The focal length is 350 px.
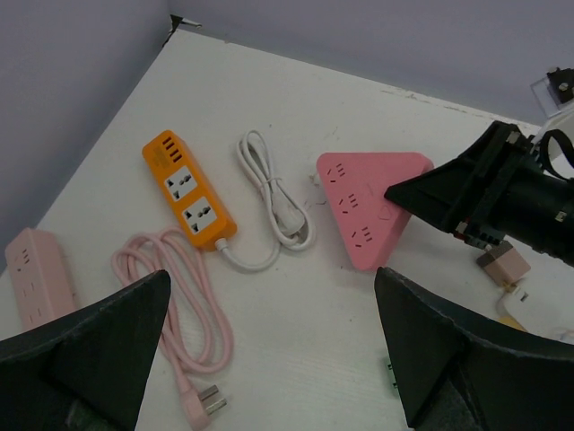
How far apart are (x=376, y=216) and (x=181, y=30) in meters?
0.489

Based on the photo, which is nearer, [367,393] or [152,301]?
[152,301]

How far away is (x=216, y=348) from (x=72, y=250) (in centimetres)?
20.1

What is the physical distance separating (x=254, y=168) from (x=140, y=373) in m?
0.351

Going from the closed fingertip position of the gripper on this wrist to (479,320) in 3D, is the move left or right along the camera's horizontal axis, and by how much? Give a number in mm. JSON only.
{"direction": "right", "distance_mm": 58}

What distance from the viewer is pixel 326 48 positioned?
60.2 cm

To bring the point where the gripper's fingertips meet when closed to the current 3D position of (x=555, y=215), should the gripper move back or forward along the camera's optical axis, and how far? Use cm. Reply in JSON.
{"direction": "forward", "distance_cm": 10.1}

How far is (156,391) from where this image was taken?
1.112ft

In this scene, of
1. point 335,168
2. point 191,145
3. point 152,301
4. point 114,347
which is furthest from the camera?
point 191,145

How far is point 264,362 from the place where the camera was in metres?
0.363

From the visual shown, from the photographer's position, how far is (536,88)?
11.05 inches

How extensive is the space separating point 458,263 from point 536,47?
35.4 cm

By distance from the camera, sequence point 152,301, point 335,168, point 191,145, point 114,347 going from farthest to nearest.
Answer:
point 191,145 → point 335,168 → point 152,301 → point 114,347

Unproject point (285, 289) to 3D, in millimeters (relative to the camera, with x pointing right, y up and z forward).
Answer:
(-8, -82, 402)

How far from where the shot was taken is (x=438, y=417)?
9.1cm

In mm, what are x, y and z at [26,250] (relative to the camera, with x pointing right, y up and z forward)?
(-277, -33, 359)

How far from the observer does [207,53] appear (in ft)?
1.903

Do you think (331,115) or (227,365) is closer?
(227,365)

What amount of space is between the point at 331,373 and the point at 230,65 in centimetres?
48.5

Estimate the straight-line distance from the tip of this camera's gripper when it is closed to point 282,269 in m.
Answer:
0.268

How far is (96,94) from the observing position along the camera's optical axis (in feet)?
1.630

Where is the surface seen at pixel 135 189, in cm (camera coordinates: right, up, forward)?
(-19.9, 3.6, 44.2)

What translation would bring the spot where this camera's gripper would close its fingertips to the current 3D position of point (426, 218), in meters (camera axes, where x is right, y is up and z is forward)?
(0.131, 0.024, 0.171)

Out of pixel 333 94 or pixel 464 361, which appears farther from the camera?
pixel 333 94

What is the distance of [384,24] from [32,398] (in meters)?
0.616

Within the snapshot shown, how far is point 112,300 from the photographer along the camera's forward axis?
0.108 metres

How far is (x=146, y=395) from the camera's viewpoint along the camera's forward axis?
0.336 meters
